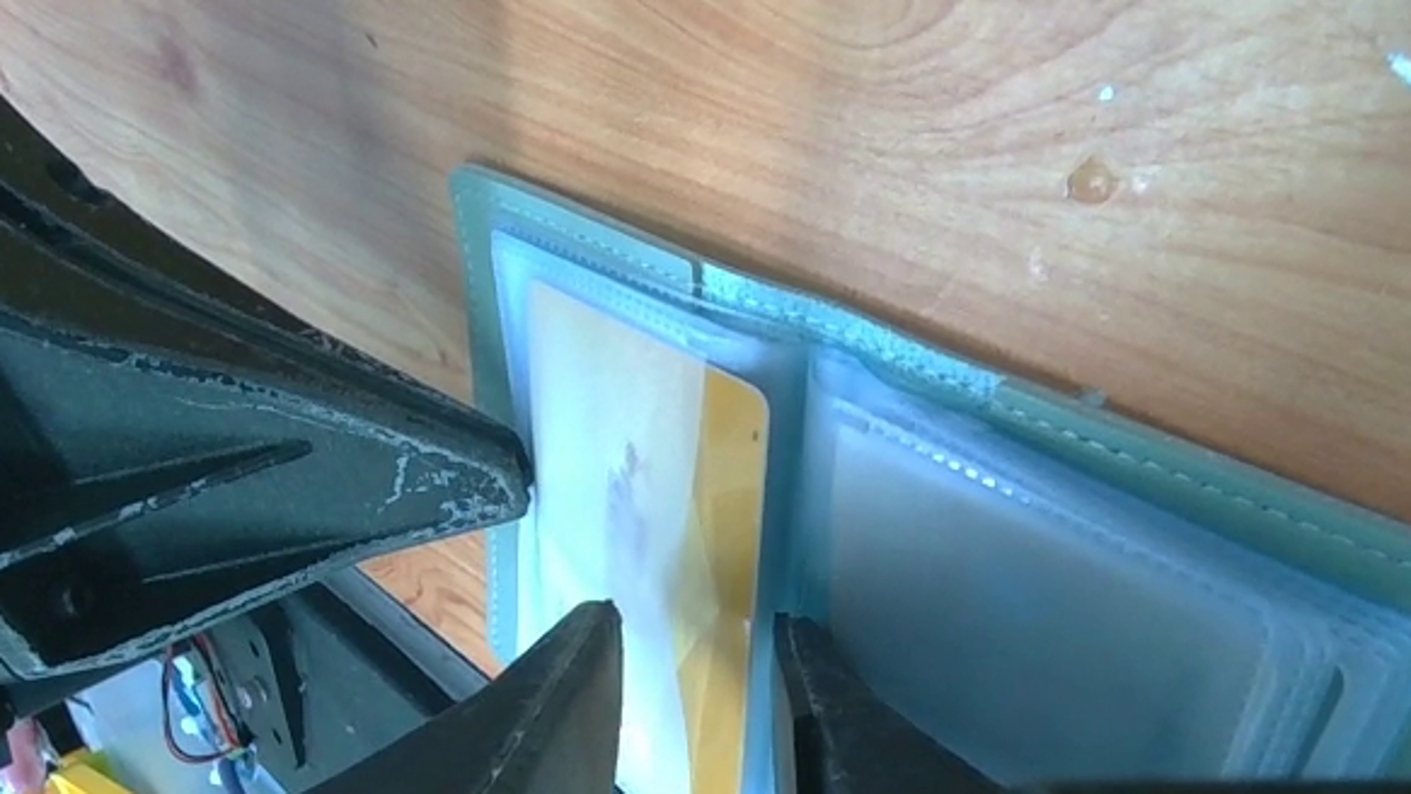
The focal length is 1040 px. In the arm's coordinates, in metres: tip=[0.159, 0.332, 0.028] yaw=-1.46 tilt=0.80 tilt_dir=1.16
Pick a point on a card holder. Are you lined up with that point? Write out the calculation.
Card holder: pixel (1112, 606)
Going straight down, the gripper lands at: (716, 613)
Offset right in the image: about 0.055 m
Offset up in the image: about 0.024 m
Image right, in the arm's axes = (cos(yaw), sin(yaw)) = (cos(-1.46), sin(-1.46)) = (0.111, -0.994)
Image up, in the arm's axes = (-sin(yaw), cos(yaw)) = (0.994, 0.111)
Move = offset right * image right + offset up * image up = 0.055 * (0.111, -0.994) + 0.024 * (0.994, 0.111) = (0.030, -0.052) m
Goal = tip + move = (0.159, 0.332) + (0.030, -0.052) = (0.189, 0.280) m
Distance to move = sqrt(0.030^2 + (-0.052)^2) = 0.060 m
Lined up (within 0.02 m)? 0.060 >= 0.02, so no
